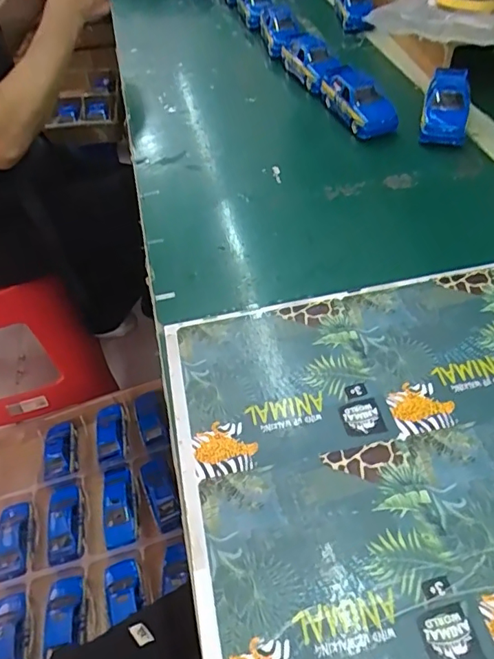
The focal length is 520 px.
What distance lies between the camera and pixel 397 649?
0.277m

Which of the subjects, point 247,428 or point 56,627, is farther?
point 56,627

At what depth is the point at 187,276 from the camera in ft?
1.563

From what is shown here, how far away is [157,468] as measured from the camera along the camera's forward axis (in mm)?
837

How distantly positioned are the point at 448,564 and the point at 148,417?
0.656 meters

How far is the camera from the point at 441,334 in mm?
414

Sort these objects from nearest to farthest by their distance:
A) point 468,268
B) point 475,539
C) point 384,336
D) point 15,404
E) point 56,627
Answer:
point 475,539 → point 384,336 → point 468,268 → point 56,627 → point 15,404

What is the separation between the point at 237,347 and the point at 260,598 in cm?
18.6

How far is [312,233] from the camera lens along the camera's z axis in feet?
1.659

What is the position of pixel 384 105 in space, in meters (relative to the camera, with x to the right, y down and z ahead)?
(0.160, -0.262, 0.602)

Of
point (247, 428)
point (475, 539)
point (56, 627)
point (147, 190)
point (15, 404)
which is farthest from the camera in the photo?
point (15, 404)

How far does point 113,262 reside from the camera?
0.940 meters

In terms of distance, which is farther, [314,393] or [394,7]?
[394,7]

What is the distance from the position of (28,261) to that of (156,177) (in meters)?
0.389

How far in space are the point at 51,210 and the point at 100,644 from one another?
0.595 meters

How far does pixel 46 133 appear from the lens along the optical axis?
41.78 inches

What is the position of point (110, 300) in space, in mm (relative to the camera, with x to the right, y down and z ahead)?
(-273, -57, 1029)

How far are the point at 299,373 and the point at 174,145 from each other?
1.166 ft

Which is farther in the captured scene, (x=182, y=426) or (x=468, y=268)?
(x=468, y=268)

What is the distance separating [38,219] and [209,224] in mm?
416

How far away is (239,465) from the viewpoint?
35.2 cm

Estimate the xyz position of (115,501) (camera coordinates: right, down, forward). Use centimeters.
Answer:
(-20.8, 27.3, 81.8)

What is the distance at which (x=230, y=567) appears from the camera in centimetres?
30.9
